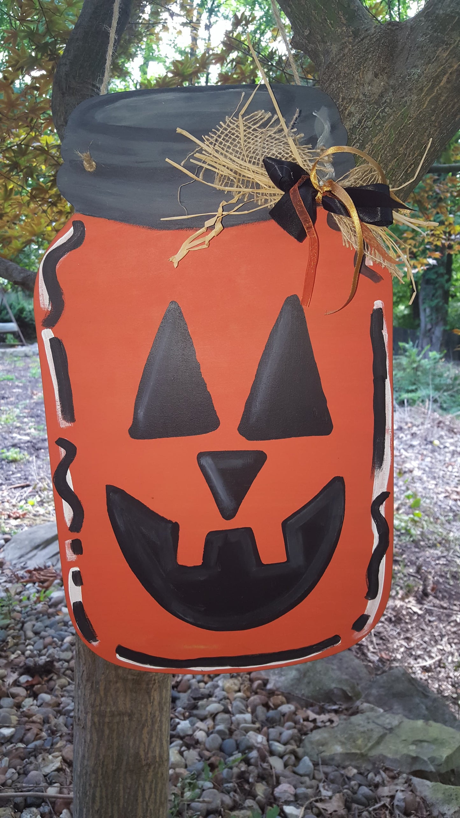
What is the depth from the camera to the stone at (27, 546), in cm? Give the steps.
Edges: (1, 551), (59, 551)
Physical size parallel to the image plane: about 29.6 cm
Size in pixels = 59 - 1 = 58 px
Focal length: about 530 px
Distance from the camera = focal length * physical size / size in pixels = 530 * 29.6 / 58 = 270.5 cm
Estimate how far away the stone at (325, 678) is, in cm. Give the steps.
Edges: (266, 688), (363, 663)
Physical size parallel to the image plane: about 37.8 cm
Size in pixels = sqrt((363 - 266)^2 + (688 - 663)^2) = 100 px
Distance from the camera = focal length * physical size / size in pixels = 530 * 37.8 / 100 = 200.3 cm
